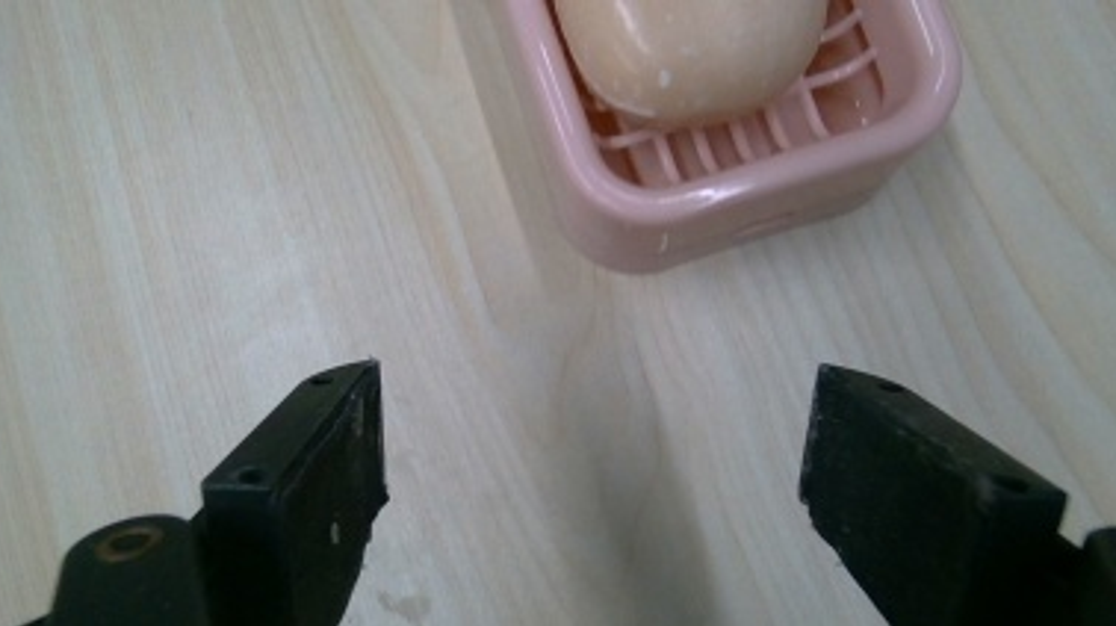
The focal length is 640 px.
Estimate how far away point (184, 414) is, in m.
0.164
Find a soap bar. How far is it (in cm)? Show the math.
Pixel: (686, 63)
Edges: (577, 63), (807, 63)
Size in pixels = 807 - 577 = 230 px
Physical size ≈ 4.6 cm
Depth = focal length · physical size / size in pixels = 640 · 4.6 / 230 = 12.8 cm
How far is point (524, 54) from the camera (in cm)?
13.7
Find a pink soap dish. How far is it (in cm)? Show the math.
Pixel: (662, 196)
Edges: (538, 135), (928, 135)
Size in pixels = 928 - 538 = 390 px
Physical size ≈ 7.9 cm
Depth = focal length · physical size / size in pixels = 640 · 7.9 / 390 = 13.0 cm
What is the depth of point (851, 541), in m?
0.086
